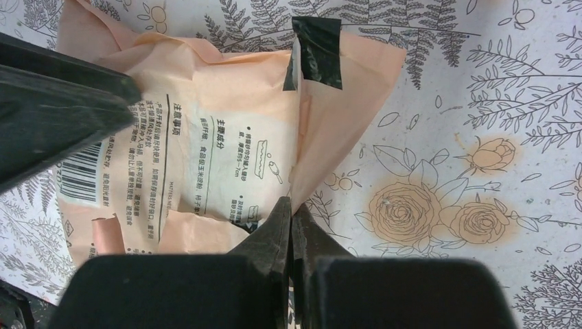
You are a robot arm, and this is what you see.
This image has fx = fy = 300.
Measured in 3D, the distance from the spot at [117, 190] to the spot at [244, 48] is 10.9 centimeters.
Ranking the spot at [528, 188] and the spot at [194, 32] by depth, the farther comes out as the spot at [194, 32].
Along the camera's viewing axis, the spot at [244, 48] is 17.6 centimeters out.
